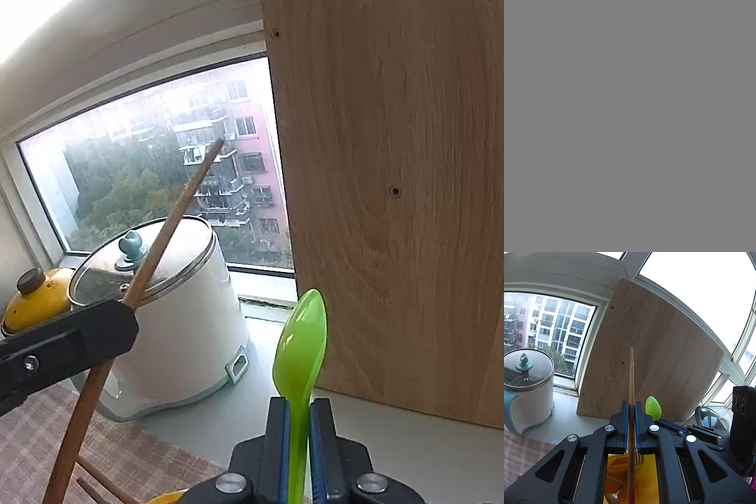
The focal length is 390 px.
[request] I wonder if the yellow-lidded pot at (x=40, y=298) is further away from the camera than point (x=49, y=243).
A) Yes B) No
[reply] B
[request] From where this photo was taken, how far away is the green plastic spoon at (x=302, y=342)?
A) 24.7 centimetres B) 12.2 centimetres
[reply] B
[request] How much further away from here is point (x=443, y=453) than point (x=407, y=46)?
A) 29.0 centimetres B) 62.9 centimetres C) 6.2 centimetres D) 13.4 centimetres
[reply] C
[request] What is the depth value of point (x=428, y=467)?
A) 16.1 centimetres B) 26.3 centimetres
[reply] B
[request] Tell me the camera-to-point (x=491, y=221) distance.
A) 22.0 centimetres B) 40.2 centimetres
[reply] A
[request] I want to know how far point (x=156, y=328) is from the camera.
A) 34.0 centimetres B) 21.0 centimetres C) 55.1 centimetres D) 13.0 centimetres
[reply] A
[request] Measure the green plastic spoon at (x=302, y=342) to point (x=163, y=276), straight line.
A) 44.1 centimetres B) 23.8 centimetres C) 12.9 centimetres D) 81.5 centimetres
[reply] B
